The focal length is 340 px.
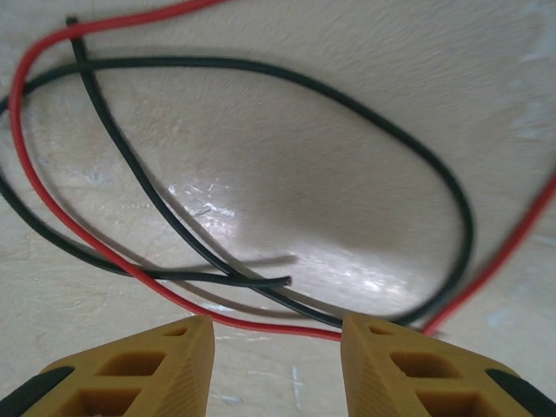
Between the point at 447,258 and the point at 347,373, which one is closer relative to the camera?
the point at 347,373

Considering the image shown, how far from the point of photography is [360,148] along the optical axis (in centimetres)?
10.6

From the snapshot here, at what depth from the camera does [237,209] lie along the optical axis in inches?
4.71

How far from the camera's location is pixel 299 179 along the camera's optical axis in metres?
0.113

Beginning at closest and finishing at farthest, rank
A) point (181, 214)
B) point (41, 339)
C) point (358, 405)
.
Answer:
point (358, 405) < point (181, 214) < point (41, 339)

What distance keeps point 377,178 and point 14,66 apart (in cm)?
12.8

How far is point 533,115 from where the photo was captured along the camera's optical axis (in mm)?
96

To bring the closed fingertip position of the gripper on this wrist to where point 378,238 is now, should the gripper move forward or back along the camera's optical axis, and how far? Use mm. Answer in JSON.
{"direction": "forward", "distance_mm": 21}

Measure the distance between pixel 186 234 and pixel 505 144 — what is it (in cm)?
10.6

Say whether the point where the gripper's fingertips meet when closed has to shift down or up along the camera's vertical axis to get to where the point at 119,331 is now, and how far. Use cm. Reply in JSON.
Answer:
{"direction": "down", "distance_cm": 2.0}

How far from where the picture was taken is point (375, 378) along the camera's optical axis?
0.065 metres

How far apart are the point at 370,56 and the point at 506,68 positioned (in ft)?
0.121

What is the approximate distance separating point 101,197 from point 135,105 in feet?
0.125

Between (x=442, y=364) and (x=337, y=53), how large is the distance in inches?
3.29

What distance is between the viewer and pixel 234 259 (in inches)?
4.97

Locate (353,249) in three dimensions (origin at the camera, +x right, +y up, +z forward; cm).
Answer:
(2.6, -1.5, 11.7)

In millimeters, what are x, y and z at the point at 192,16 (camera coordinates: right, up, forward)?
(-25, 57, 102)

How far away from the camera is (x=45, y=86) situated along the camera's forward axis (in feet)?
0.383

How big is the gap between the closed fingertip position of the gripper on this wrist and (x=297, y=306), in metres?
0.032

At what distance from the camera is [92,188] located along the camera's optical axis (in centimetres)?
12.7

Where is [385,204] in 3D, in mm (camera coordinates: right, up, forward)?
(35, 1, 111)

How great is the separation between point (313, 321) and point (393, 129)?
0.244 ft

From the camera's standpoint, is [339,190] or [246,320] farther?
[246,320]

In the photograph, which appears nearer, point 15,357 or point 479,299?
point 479,299

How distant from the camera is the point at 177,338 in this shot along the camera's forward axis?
0.076m

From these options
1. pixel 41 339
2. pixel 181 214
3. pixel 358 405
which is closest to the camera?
pixel 358 405

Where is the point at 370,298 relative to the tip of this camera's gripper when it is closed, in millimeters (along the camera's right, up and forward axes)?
(33, 1, 28)
